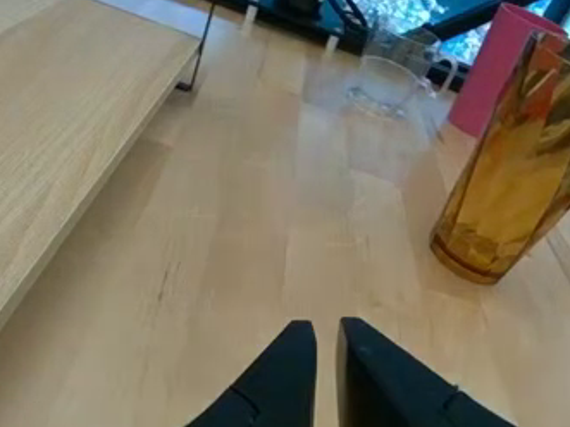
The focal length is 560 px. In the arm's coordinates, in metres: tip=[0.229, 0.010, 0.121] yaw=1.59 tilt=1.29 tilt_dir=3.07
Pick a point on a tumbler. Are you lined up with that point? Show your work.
Tumbler: at (545, 157)
Spot straight below the gripper: below the picture
Offset right in the picture ≈ 0.173 m
Offset up in the picture ≈ 0.233 m
Picture right, in the arm's axes = (cos(yaw), sin(yaw)) = (cos(1.59), sin(1.59)) = (-0.019, 1.000)
Picture up, in the arm's axes = (-sin(yaw), cos(yaw)) = (-1.000, -0.019)
Move = offset right * picture right + offset up * picture up = 0.173 * (-0.019, 1.000) + 0.233 * (-1.000, -0.019) = (-0.236, 0.169) m
New position = tip + move = (0.229, 0.010) + (-0.236, 0.169) = (-0.007, 0.179) m
Length of the move = sqrt((-0.236)^2 + 0.169^2) = 0.290 m
Lined up (within 0.02 m)? 0.290 >= 0.02, so no
